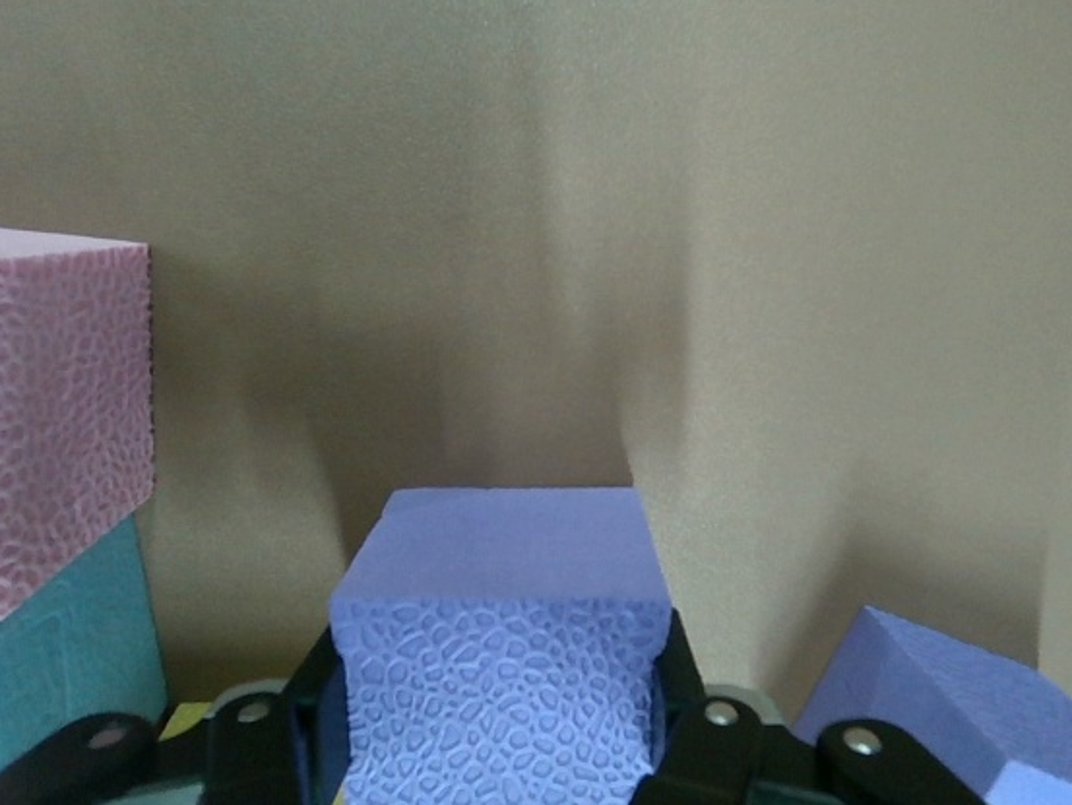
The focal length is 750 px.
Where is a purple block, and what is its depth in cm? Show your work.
Location: (499, 615)
Edges: (347, 666), (652, 666)
Apparent size = 652 − 347 = 305 px
Actual size ≈ 5.4 cm
Distance from the camera = focal length × actual size ÷ apparent size = 750 × 5.4 ÷ 305 = 13.3 cm
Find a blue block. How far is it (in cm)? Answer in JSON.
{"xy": [76, 654], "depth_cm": 15.2}
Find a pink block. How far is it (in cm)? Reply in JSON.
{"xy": [37, 315], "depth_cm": 12.8}
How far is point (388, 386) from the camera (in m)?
0.177
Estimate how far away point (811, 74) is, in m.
0.168
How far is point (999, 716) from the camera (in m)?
0.164
